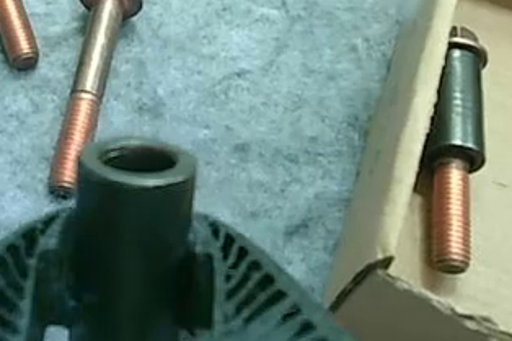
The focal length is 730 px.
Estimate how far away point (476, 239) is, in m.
0.204
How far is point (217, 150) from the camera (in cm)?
21.4
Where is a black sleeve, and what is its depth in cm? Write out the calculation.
Location: (137, 188)
Edges: (64, 256), (182, 268)
Apparent span = sqrt((182 - 64)^2 + (268 - 256)^2) = 119 px
True span ≈ 1.9 cm
Distance = focal length * true span / apparent span = 730 * 1.9 / 119 = 11.7 cm
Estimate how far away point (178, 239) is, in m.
0.116
